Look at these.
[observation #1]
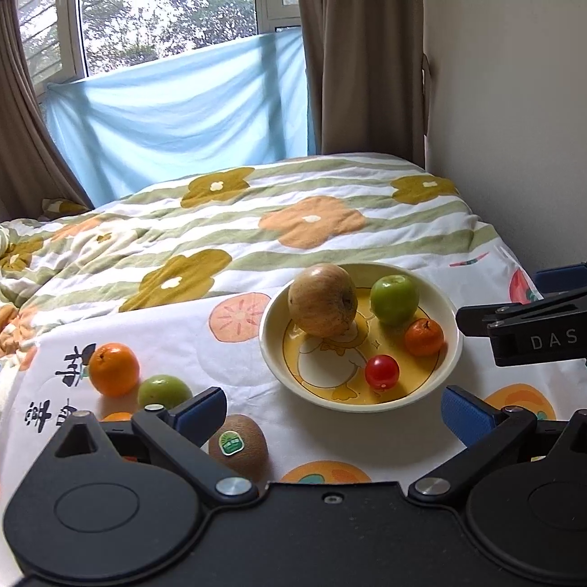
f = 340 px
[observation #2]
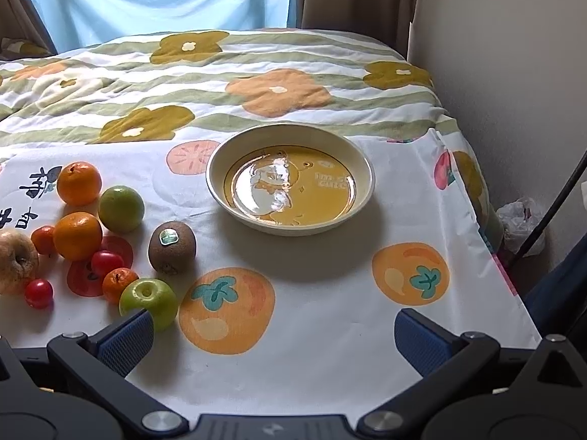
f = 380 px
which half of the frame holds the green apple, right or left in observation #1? right
